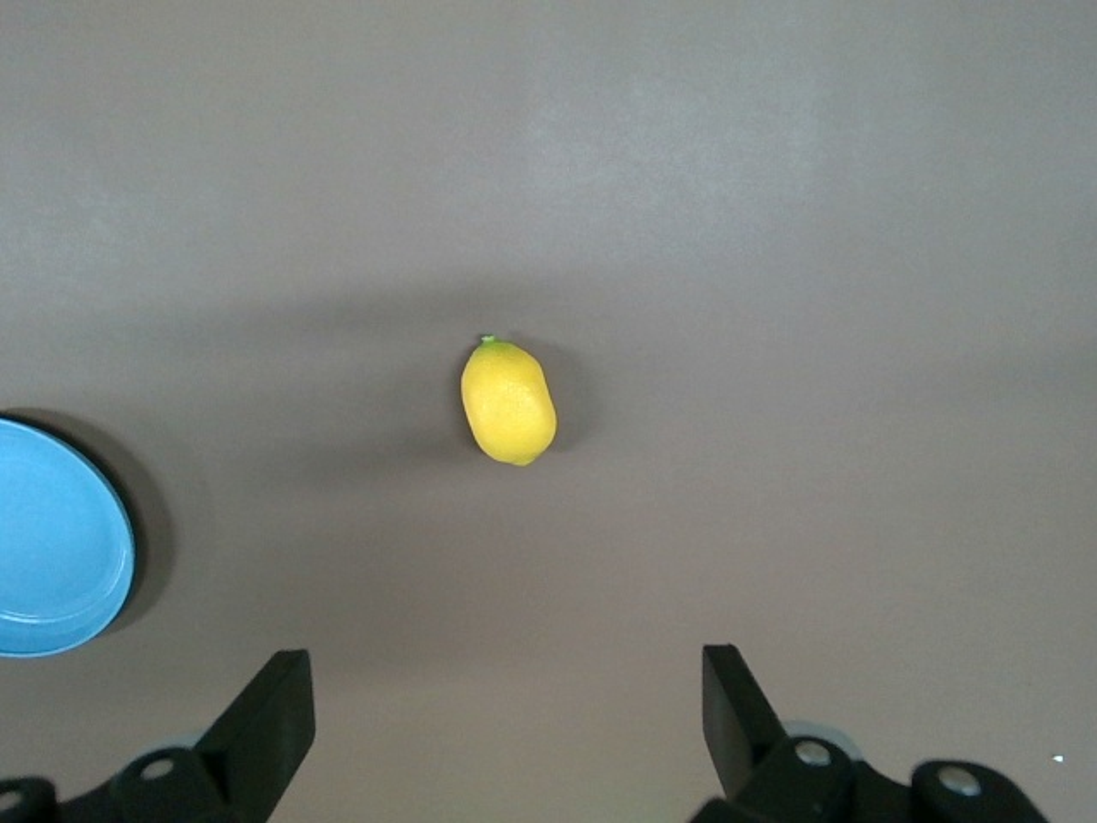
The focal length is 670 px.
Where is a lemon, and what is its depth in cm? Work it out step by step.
Pixel: (504, 390)
Edge pixels: (485, 336), (528, 463)
Size in the image = sqrt((528 - 485)^2 + (463 - 336)^2) = 134 px
Real size ≈ 9.4 cm
Depth = focal length * real size / size in the image = 670 * 9.4 / 134 = 47.0 cm
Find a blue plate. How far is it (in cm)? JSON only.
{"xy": [65, 535], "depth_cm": 51.1}
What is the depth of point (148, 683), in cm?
55.8
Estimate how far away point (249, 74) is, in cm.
43.4
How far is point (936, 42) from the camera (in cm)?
43.2
